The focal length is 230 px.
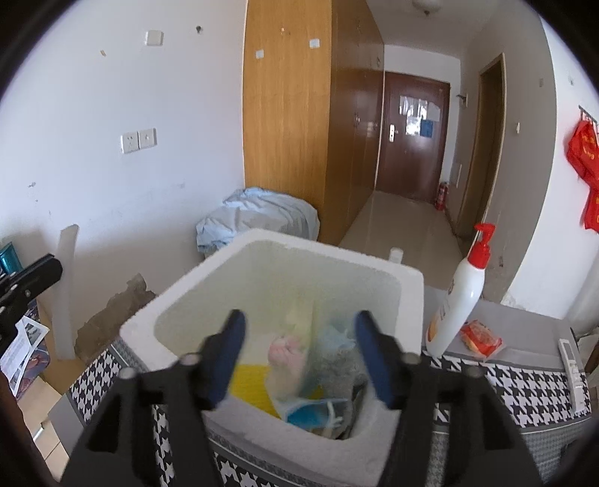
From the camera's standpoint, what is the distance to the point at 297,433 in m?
0.08

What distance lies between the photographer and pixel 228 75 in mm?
1015

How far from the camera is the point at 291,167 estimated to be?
133.0 centimetres

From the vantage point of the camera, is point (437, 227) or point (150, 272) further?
point (437, 227)

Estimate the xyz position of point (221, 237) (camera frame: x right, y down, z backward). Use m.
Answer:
(-0.405, -0.092, -1.129)

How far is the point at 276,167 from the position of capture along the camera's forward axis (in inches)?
54.15

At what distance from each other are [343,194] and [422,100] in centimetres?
245.4

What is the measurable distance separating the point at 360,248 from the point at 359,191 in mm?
764

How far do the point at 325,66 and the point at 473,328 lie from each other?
1.31 m

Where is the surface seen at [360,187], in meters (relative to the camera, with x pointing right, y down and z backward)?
(0.663, -0.741, -2.392)

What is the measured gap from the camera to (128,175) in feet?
2.45

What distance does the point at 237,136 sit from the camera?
1297 millimetres

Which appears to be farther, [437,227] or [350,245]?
[437,227]

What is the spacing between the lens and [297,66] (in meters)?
0.97

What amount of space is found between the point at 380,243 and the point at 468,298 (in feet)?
6.42

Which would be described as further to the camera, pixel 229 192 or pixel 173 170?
pixel 229 192

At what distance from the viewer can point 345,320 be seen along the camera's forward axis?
22.0cm

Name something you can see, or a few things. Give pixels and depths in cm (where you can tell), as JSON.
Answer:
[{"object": "white foam box", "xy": [374, 270], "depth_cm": 18.7}, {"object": "green tissue packet", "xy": [296, 337]}, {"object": "houndstooth-covered table", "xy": [524, 382]}, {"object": "remote", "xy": [571, 356]}, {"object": "red packet", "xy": [481, 337], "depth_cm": 26.3}]
